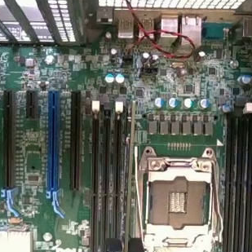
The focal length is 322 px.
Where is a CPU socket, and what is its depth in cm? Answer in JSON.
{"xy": [177, 199], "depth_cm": 29.7}
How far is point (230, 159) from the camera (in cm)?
29.4
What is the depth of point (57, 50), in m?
0.295
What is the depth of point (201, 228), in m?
0.296
